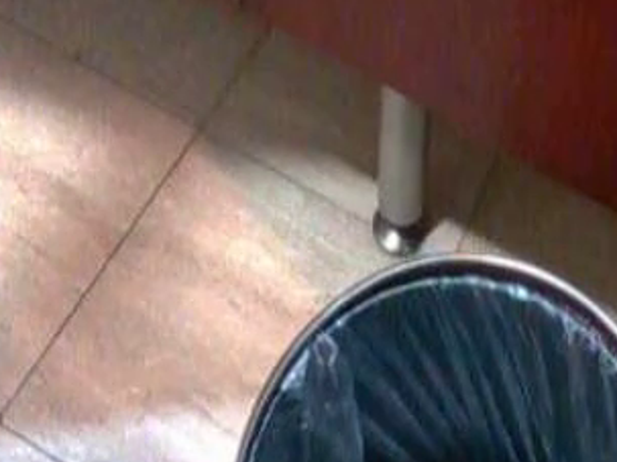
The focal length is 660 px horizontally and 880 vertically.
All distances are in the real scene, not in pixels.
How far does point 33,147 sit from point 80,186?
7.0 cm

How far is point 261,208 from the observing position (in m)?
0.797

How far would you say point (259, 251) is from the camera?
77.3 cm

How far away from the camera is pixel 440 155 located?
30.69 inches

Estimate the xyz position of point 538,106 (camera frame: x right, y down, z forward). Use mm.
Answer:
(169, -69, 480)

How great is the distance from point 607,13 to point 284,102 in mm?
495

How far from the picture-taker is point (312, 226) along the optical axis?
0.780m

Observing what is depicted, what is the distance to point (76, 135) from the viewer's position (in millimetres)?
856

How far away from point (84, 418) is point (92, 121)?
0.285 m

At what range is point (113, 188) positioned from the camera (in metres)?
0.822

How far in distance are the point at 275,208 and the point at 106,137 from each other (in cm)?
21.1

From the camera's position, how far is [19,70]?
0.902 m

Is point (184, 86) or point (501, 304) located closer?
point (501, 304)

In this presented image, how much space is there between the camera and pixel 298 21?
22.70 inches

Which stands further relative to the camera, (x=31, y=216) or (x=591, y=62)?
(x=31, y=216)

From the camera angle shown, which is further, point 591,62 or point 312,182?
point 312,182

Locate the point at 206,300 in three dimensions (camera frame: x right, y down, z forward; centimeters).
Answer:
(-10.6, 5.8, 75.3)
